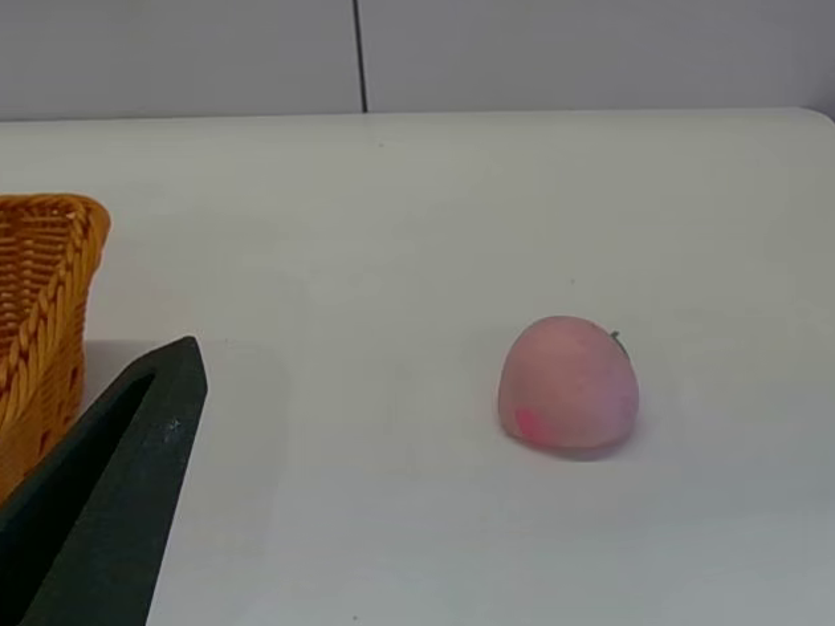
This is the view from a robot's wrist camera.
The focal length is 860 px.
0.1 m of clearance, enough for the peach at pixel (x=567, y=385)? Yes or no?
yes

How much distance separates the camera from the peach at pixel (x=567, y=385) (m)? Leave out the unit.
0.378

